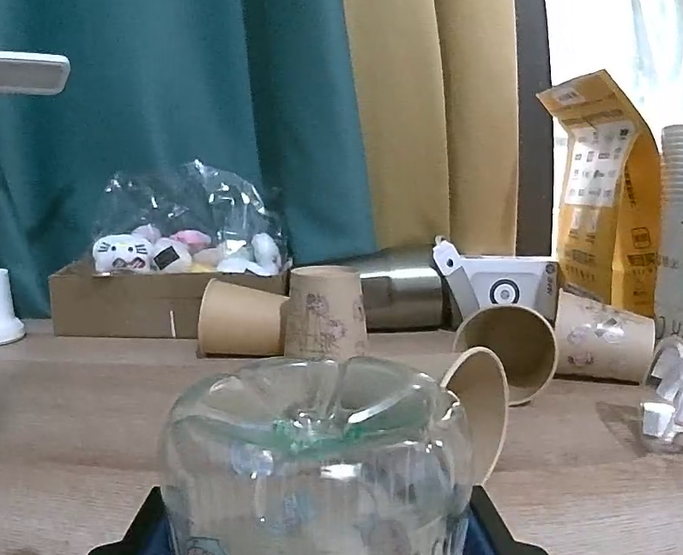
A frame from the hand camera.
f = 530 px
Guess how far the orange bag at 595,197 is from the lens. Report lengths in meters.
around 0.46 meters
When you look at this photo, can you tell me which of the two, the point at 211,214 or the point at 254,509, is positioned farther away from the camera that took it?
the point at 211,214
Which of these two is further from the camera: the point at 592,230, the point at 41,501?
the point at 592,230
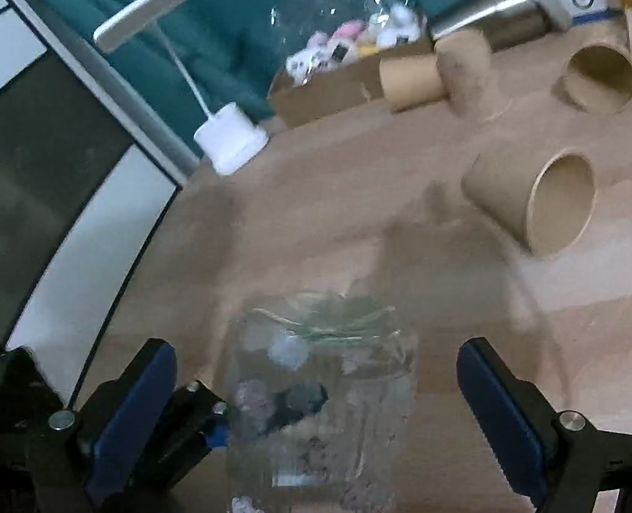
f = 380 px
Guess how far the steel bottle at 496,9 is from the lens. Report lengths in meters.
around 0.37 meters
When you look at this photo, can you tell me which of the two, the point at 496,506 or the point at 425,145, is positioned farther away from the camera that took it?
the point at 425,145
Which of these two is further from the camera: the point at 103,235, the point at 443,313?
the point at 103,235
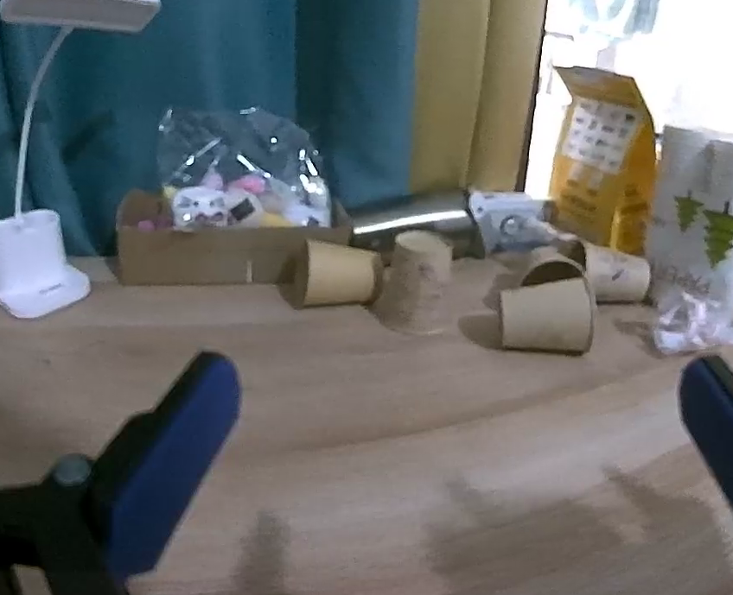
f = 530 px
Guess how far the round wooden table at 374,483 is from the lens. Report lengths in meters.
around 0.34 meters
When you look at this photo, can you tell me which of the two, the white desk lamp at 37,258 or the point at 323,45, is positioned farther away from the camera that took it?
the point at 323,45
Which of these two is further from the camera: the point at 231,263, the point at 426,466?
the point at 231,263
